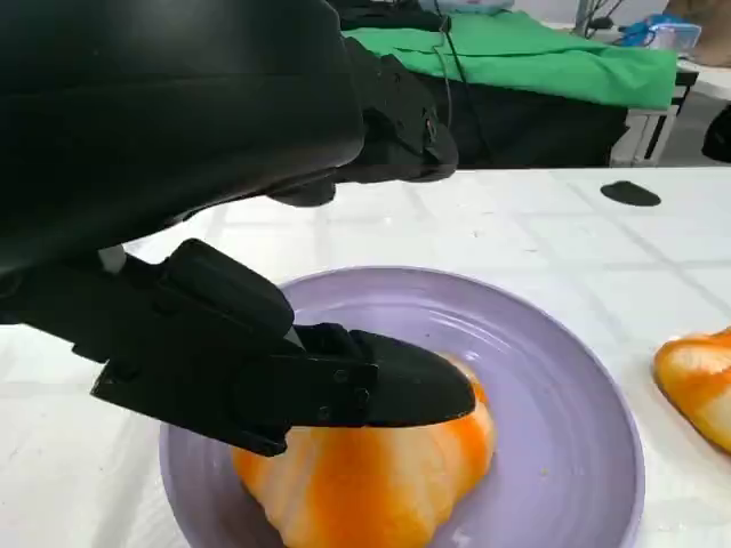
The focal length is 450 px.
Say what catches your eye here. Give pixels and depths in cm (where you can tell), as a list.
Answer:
- bread (377, 481)
- purple plate (571, 378): 22.2 cm

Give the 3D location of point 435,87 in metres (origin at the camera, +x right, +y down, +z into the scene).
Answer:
(0.090, -0.265, 0.629)

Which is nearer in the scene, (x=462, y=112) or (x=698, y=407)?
(x=698, y=407)

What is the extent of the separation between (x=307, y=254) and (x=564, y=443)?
0.224 meters

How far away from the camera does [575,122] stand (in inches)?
26.42

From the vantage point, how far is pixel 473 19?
108.2 cm

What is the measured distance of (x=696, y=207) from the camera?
446mm

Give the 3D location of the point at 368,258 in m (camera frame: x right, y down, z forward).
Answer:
(-0.002, -0.013, 0.348)

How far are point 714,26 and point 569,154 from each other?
0.503 m

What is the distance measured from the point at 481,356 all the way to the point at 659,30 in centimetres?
97.0

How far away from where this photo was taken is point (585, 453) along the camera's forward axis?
7.66 inches

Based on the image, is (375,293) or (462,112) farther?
(462,112)

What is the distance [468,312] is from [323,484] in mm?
149

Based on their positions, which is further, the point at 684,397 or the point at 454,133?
the point at 454,133

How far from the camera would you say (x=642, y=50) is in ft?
2.146

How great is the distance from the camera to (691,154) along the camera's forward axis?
4.762 ft

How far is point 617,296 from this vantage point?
0.314 meters

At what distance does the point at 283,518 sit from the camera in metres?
0.144
